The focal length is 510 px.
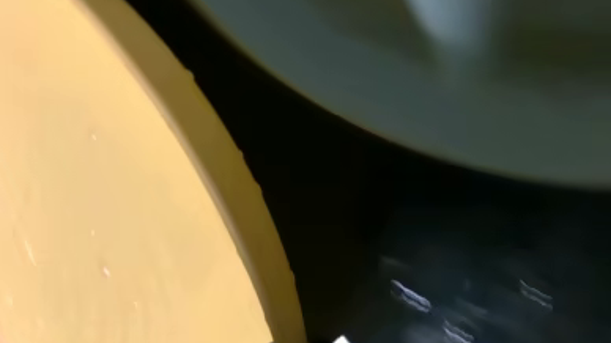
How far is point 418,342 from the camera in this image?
0.13m

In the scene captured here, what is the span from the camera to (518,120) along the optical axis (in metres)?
0.11

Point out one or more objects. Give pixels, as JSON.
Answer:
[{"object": "yellow plate", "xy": [7, 213]}]

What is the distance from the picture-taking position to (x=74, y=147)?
108 millimetres

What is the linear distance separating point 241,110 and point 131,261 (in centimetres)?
4.4

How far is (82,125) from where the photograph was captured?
0.10 meters

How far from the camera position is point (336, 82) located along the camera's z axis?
11.7cm

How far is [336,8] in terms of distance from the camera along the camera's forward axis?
11.4 cm

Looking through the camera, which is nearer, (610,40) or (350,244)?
(610,40)

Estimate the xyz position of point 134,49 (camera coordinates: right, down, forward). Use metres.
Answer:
(-0.030, -0.021, 0.088)

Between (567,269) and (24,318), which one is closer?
(567,269)

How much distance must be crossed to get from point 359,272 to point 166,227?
5.1cm

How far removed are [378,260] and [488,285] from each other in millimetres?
26

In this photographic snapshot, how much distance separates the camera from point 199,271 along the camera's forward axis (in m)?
0.10

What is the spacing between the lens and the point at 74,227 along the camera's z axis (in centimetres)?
11.7

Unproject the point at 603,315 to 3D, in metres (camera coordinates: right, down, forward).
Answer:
(0.066, 0.032, 0.113)
